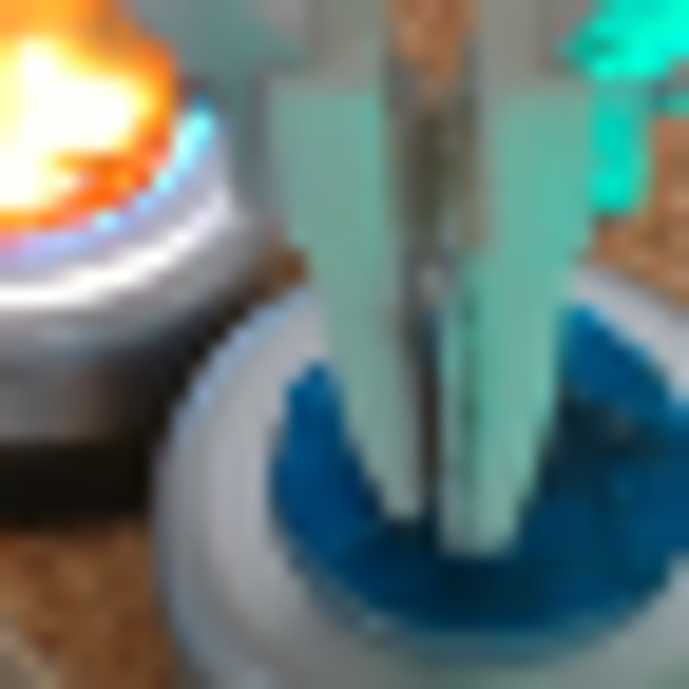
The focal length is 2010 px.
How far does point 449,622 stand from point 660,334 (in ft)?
0.143

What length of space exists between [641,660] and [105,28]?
0.320ft

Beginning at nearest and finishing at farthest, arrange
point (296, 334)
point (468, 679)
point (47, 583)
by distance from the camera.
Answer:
point (468, 679), point (296, 334), point (47, 583)

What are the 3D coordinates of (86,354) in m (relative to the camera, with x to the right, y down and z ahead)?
(-0.028, 0.001, 0.225)

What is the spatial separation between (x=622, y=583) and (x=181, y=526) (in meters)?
0.045

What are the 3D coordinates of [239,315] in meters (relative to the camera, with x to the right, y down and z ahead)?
(-0.012, -0.003, 0.232)

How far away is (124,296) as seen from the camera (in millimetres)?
224

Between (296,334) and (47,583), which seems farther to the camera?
(47,583)

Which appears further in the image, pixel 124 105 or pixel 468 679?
pixel 124 105

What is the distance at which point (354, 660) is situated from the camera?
19.2 centimetres

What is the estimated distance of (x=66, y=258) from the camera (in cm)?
22.5

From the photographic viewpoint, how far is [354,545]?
0.194 meters

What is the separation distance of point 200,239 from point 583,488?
5.6cm

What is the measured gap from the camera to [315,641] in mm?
194

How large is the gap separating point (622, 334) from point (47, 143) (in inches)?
2.69

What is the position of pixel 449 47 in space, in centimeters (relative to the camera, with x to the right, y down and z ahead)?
(1.5, -4.3, 29.1)

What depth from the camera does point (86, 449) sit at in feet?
0.783

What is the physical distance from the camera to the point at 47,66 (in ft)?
0.767

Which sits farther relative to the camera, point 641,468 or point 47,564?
point 47,564

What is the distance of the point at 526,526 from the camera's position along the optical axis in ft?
0.636

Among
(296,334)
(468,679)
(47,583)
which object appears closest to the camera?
(468,679)

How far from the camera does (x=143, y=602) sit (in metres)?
0.242
